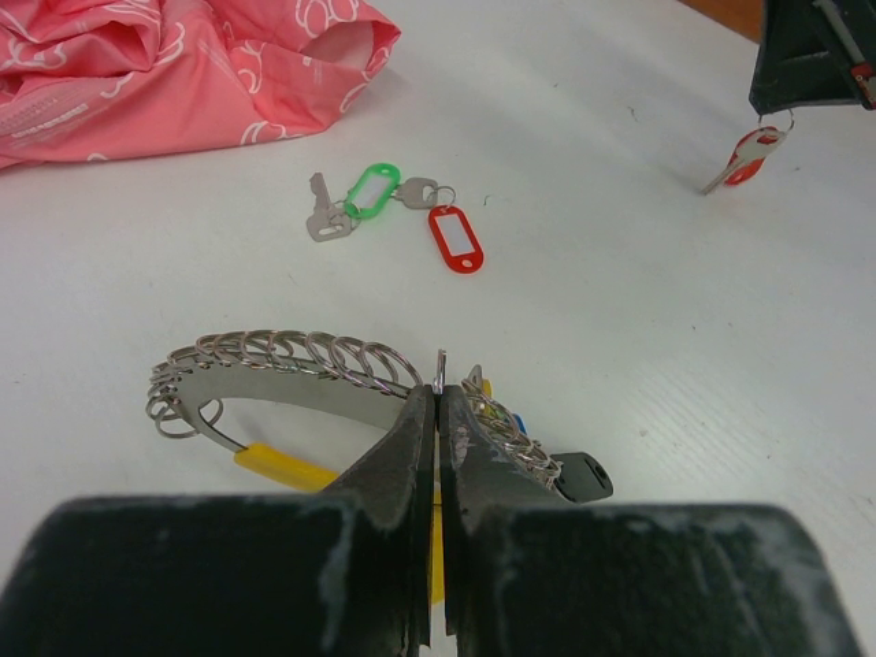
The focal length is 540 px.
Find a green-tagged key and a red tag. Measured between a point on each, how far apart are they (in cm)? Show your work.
Green-tagged key: at (366, 199), depth ≈ 30.9 cm
Red tag: at (448, 222), depth ≈ 30.4 cm
Offset in the image plane ≈ 5.0 cm
Depth offset = 30.9 − 30.4 = 0.5 cm
Total distance = √(offset in the image plane² + depth offset²) = √(5.0² + 0.5²) = 5.0 cm
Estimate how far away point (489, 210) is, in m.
0.313
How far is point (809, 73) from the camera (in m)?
0.236
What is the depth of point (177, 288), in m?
0.275
